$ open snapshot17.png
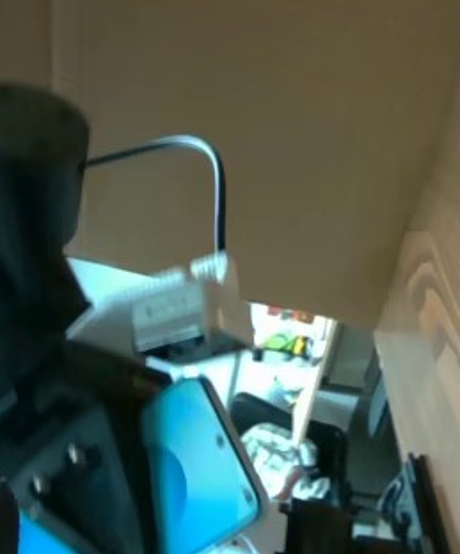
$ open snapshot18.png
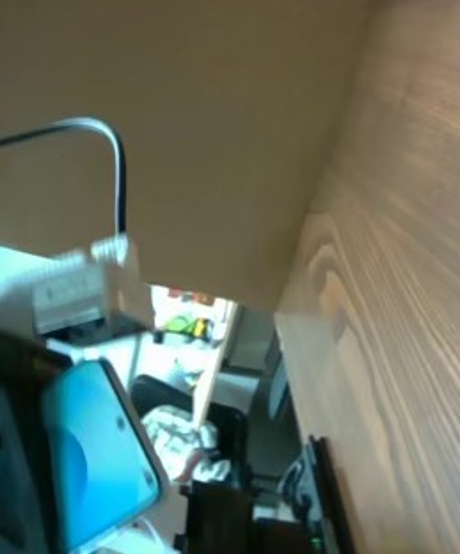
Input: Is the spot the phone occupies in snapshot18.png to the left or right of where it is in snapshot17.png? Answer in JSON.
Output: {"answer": "left"}
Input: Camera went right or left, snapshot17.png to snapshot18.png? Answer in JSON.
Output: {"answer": "right"}
